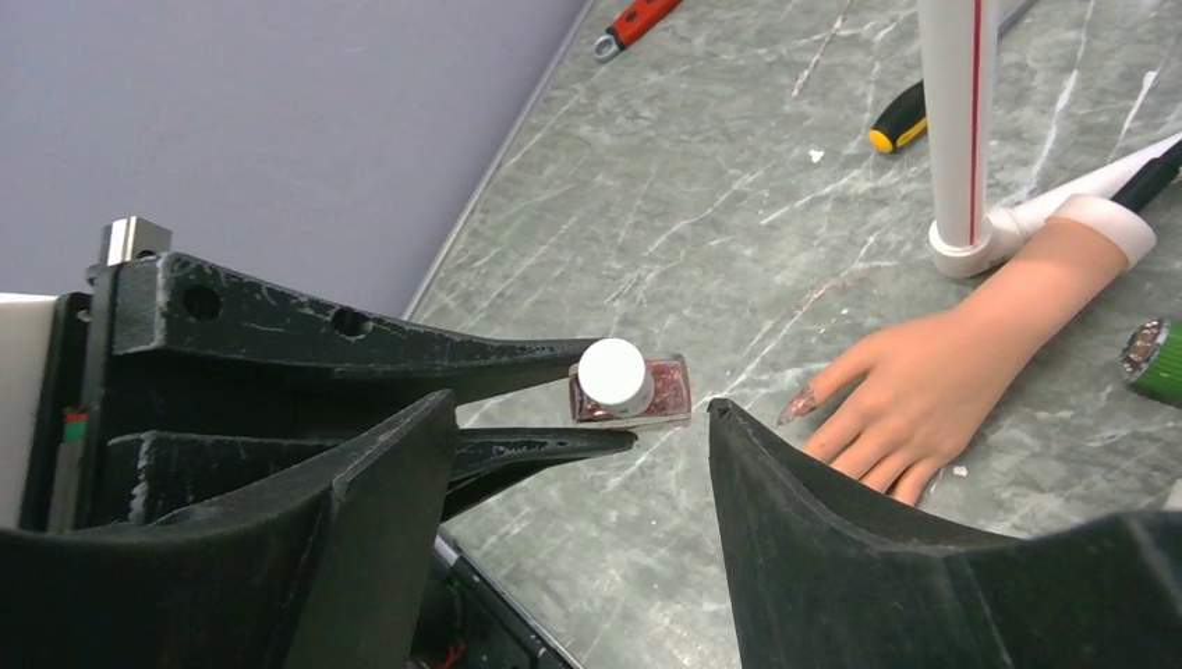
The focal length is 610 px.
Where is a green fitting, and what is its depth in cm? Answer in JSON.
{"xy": [1150, 358], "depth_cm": 31.3}
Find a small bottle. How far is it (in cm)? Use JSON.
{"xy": [629, 389], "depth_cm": 13.8}
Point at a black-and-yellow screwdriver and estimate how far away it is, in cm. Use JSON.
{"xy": [901, 124], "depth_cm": 43.1}
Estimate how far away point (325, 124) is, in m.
0.58
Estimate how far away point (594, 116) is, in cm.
62.4
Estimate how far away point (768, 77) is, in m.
0.53
